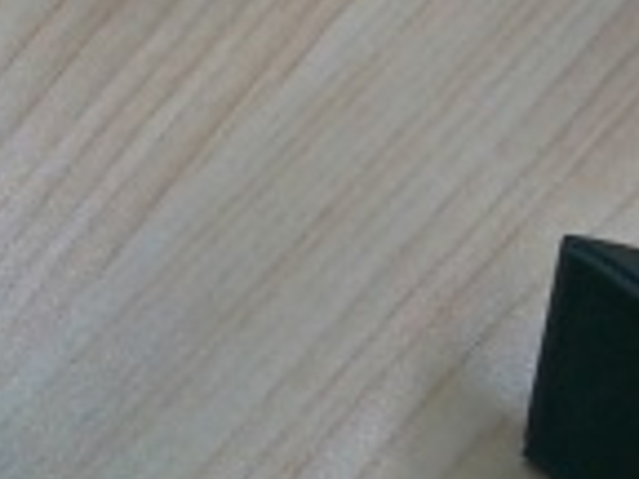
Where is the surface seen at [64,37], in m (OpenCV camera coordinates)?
(-0.033, -0.027, 0.124)

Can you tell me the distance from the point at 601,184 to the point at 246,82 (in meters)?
0.045

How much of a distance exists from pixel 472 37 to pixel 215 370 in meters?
0.060

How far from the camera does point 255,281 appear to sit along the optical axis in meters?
0.113

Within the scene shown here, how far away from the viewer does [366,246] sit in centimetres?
11.8

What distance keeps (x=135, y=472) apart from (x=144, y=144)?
41mm

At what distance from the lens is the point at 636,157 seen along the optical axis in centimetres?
13.2

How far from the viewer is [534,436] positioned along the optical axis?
10.9 cm

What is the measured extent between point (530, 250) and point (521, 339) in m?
0.012

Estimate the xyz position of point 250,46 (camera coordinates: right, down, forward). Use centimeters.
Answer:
(-0.9, -2.5, 12.9)

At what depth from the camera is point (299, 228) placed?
0.384ft

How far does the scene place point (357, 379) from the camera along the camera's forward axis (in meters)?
0.109

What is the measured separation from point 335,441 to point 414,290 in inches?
0.83

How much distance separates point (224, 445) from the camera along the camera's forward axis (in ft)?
0.335

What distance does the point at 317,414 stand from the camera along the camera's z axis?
4.18 inches

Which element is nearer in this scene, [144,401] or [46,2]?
[144,401]

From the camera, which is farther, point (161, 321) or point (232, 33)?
point (232, 33)

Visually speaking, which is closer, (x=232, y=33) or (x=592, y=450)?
(x=592, y=450)

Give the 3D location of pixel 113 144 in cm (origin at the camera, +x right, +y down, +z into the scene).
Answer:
(-2.5, -1.2, 11.8)

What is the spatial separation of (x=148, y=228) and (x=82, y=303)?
0.041 feet

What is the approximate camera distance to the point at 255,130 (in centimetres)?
12.3
